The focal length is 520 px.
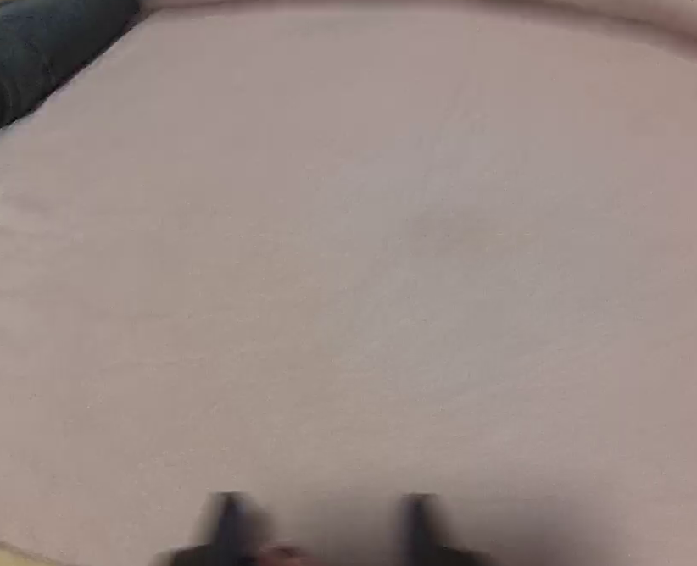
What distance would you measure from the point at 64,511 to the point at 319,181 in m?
0.160

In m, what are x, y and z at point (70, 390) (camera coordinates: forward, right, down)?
(0.163, -0.098, 0.035)

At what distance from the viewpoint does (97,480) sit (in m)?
0.137

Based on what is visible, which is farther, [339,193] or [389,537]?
[339,193]

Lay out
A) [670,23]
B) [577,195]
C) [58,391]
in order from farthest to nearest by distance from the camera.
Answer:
1. [670,23]
2. [577,195]
3. [58,391]

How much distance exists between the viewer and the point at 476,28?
1.059 ft

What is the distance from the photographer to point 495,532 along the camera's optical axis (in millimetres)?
115

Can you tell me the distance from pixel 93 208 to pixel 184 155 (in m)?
0.053

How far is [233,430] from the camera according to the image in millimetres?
144

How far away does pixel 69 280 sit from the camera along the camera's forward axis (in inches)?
7.98

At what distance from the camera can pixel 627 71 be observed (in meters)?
0.271

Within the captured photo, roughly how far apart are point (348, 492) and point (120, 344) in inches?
3.93

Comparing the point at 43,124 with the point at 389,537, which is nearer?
the point at 389,537

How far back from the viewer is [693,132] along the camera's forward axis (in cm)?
22.3

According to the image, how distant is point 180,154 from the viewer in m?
0.254

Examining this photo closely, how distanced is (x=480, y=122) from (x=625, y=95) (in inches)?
3.82

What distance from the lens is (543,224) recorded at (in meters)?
0.185

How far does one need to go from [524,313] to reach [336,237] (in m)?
0.074

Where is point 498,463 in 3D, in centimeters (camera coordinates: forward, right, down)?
(12.7, 4.0, 4.6)

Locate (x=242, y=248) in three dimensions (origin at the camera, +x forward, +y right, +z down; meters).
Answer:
(0.196, -0.040, -0.014)

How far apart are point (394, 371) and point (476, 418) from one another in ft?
0.092

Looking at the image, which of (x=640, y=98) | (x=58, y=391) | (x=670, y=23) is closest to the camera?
(x=58, y=391)

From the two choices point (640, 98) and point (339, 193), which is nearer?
point (339, 193)
